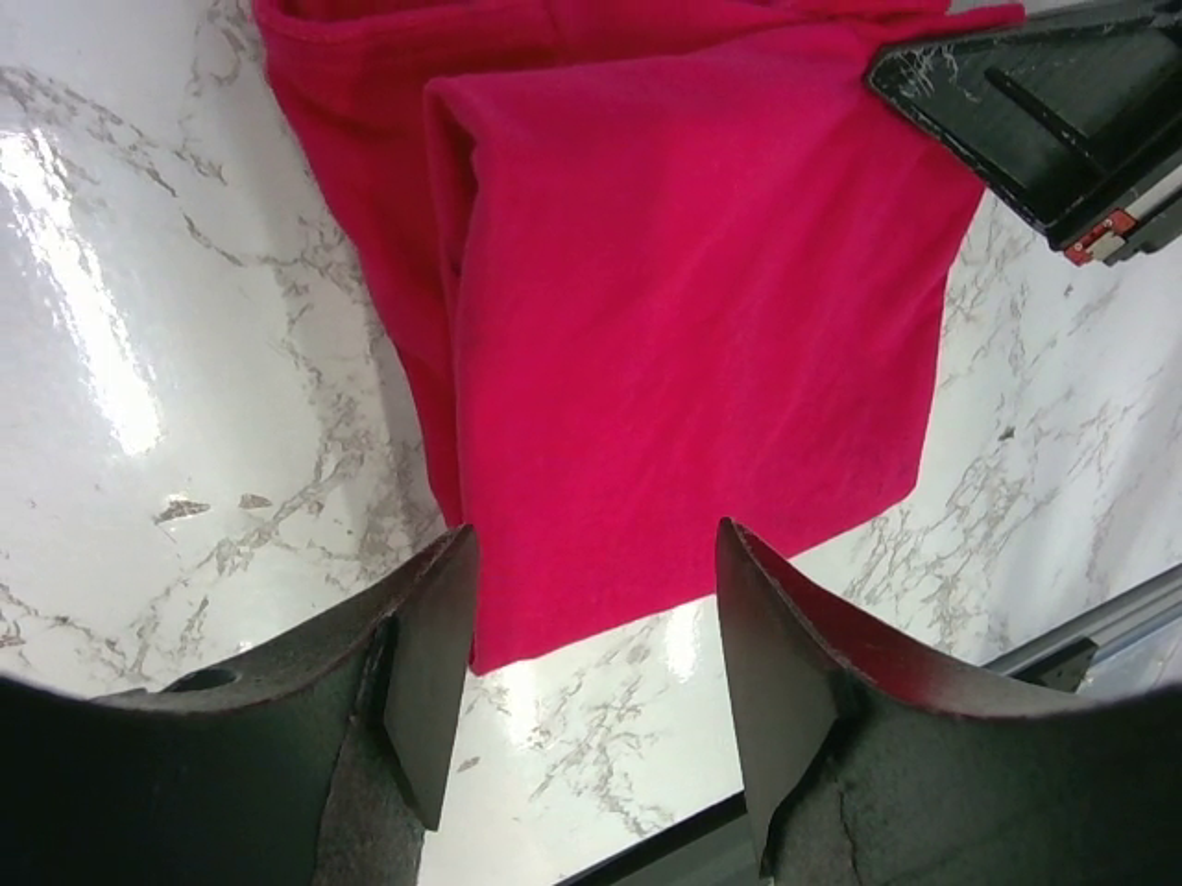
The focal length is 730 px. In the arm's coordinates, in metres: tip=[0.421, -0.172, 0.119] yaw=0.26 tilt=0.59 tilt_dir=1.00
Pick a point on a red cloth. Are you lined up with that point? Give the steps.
Red cloth: pixel (641, 222)
Where the gripper would land: (491, 416)
Error right in the picture ~ 0.046 m
Error up in the picture ~ 0.048 m
Picture right, in the arm's axes = (cos(yaw), sin(yaw)) = (cos(0.26), sin(0.26)) = (0.966, 0.257)
Picture up, in the arm's axes = (-sin(yaw), cos(yaw)) = (-0.257, 0.966)
Move = error right * picture right + error up * picture up = 0.046 * (0.966, 0.257) + 0.048 * (-0.257, 0.966) = (0.032, 0.058) m
Goal = tip + move = (0.421, -0.172) + (0.032, 0.058) = (0.453, -0.114) m
Distance to move = sqrt(0.032**2 + 0.058**2) = 0.066 m
Lined up (within 0.02 m)? 0.066 >= 0.02, so no
